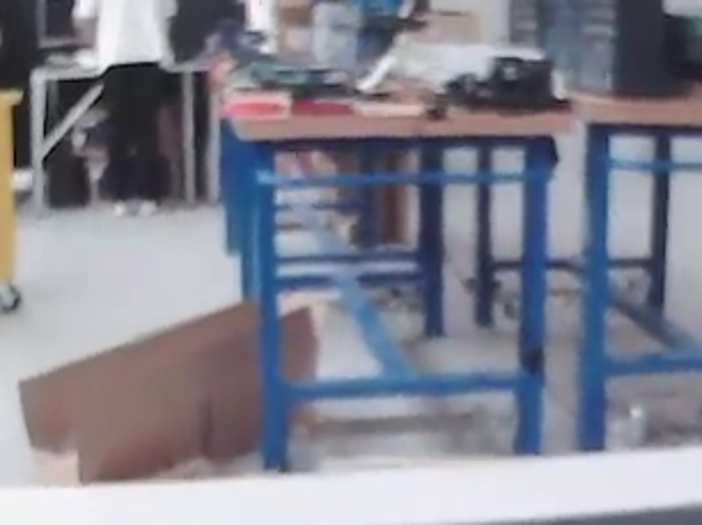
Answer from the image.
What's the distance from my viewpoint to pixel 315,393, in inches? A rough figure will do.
127 inches.
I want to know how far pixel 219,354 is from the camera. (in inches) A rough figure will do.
127 inches.
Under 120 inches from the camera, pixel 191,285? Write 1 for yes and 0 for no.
0
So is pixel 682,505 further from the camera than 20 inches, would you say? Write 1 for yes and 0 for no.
1
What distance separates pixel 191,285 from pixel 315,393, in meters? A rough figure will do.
2.24 meters.
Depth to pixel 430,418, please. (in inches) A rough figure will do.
145 inches.
